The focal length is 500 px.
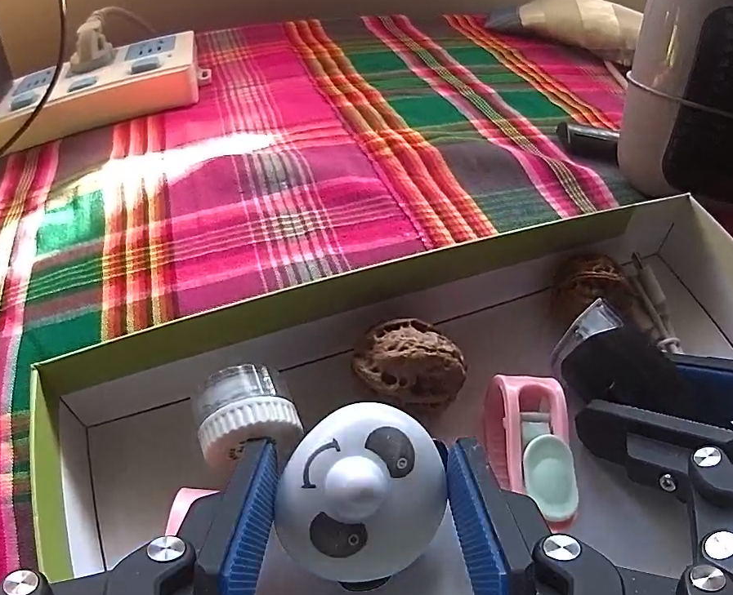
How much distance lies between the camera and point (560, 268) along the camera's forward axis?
170 millimetres

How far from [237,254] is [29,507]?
0.391 ft

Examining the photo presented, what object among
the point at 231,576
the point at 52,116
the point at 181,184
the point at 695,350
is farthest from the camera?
the point at 52,116

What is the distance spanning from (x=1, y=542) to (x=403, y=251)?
17.6 centimetres

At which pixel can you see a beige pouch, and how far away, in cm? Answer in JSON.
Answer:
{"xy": [574, 15], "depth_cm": 35.0}

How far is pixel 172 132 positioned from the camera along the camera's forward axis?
250 millimetres

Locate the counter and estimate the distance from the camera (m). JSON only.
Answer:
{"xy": [279, 178], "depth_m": 0.217}

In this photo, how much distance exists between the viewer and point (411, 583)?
113 mm

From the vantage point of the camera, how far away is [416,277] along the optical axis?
147 millimetres

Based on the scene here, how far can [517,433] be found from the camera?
0.12m

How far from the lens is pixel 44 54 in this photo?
1.196ft

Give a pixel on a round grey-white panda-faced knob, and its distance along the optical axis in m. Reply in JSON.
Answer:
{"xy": [357, 504], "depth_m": 0.102}

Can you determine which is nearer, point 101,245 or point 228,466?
point 228,466

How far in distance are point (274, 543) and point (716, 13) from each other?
0.25 meters

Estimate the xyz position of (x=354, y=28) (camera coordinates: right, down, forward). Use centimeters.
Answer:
(-0.9, -21.9, 36.7)

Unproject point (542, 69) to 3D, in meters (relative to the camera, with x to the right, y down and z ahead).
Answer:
(0.131, -0.172, 0.334)

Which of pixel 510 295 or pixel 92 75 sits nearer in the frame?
pixel 510 295

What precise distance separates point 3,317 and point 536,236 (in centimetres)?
20.3

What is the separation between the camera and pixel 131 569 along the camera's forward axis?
0.07 metres

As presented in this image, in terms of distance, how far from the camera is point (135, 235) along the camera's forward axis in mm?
194
